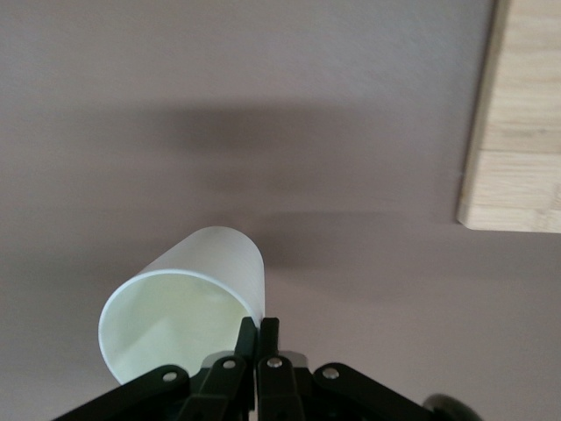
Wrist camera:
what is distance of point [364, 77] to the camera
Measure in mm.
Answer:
218 mm
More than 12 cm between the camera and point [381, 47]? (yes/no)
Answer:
yes
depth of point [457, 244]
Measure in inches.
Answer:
10 in
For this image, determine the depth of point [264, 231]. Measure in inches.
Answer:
10 in
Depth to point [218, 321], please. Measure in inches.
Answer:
9 in
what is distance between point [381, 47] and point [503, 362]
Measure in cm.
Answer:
27 cm
